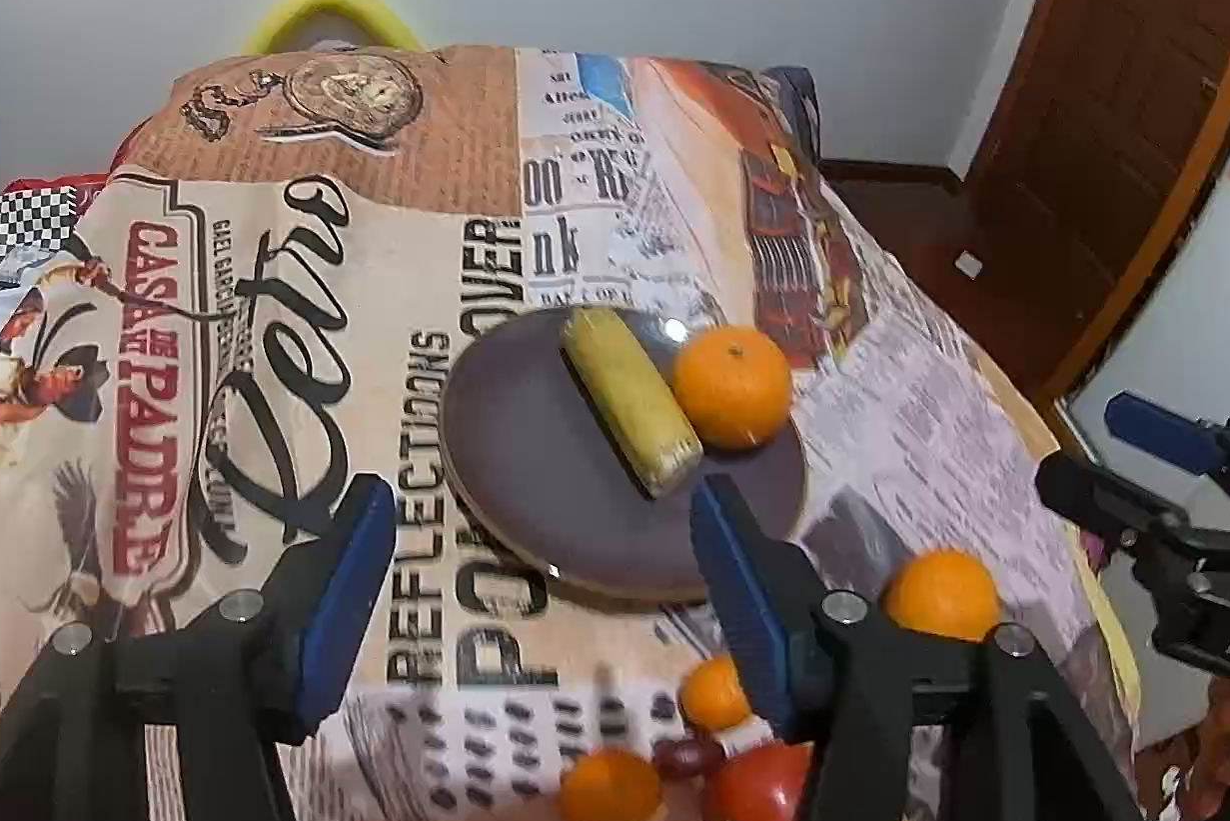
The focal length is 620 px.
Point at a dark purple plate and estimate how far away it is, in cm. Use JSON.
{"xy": [531, 458], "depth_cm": 29.8}
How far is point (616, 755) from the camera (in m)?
0.183
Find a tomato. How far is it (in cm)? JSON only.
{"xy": [752, 796], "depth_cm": 16.0}
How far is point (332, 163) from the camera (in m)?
0.427
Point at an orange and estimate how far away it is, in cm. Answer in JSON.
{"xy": [730, 372], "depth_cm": 30.0}
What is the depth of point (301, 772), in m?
0.177
